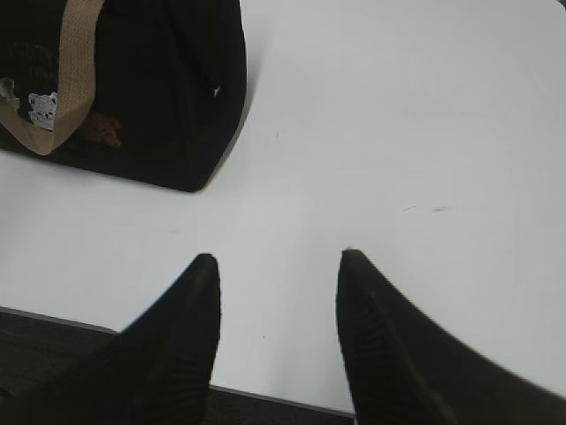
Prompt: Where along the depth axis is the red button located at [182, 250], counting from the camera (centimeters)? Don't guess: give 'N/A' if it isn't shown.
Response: N/A

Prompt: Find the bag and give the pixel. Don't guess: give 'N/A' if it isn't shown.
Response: [149, 97]

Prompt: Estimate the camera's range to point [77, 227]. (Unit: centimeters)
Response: ~37.9 cm

